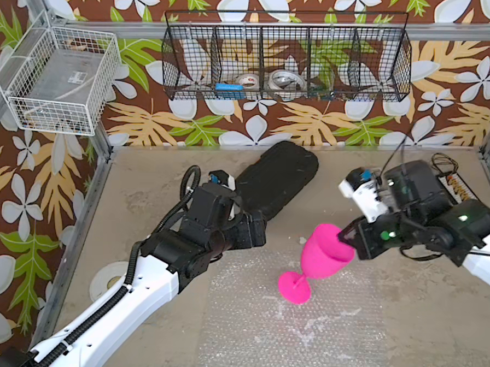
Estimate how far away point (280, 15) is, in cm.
93.9
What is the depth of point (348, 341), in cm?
86.7
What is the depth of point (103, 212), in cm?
109.3
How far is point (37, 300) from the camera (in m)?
0.93
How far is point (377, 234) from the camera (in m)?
0.65
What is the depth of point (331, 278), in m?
0.95
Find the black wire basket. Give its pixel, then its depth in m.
(290, 56), 1.014 m
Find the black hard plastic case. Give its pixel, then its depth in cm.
(283, 167), 110.3 cm
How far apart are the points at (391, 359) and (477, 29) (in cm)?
79.0
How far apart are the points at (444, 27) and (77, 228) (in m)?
1.09
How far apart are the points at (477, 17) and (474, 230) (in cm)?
66.1
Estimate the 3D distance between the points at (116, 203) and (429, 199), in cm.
84.4
